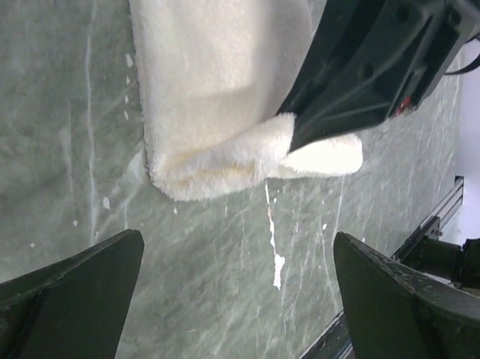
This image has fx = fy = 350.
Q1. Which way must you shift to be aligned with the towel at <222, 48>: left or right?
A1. Left.

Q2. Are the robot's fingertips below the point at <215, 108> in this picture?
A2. Yes.

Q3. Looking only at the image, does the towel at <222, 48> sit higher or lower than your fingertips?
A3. Higher.

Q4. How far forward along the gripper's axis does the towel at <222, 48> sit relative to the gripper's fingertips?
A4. 130mm.

